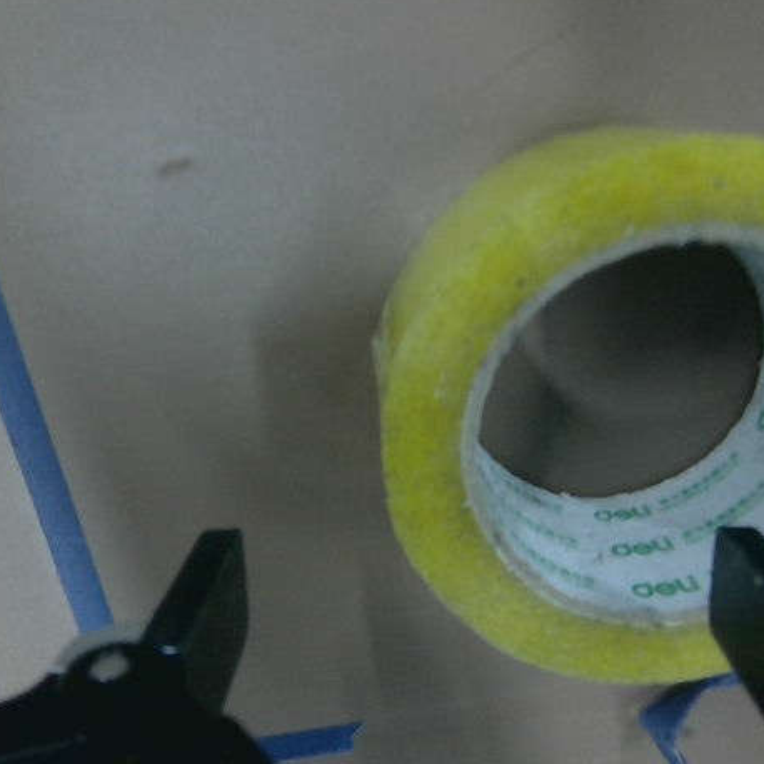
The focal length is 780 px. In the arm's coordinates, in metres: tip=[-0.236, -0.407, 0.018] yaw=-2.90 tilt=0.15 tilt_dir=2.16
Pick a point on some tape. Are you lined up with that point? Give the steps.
Tape: at (583, 584)
Where the gripper would land: (476, 550)
Error right in the picture ~ 0.022 m
Error up in the picture ~ -0.008 m
Picture right, in the arm's axes = (cos(yaw), sin(yaw)) = (cos(-2.90), sin(-2.90)) = (-0.971, -0.239)
Picture up, in the arm's axes = (-sin(yaw), cos(yaw)) = (0.239, -0.971)
Move = error right * picture right + error up * picture up = 0.022 * (-0.971, -0.239) + (-0.008) * (0.239, -0.971) = (-0.023, 0.003) m
Target = tip + move = (-0.236, -0.407) + (-0.023, 0.003) = (-0.259, -0.404) m
Length of the move = sqrt((-0.023)**2 + 0.003**2) = 0.023 m
Lined up (within 0.02 m)? 0.023 >= 0.02, so no
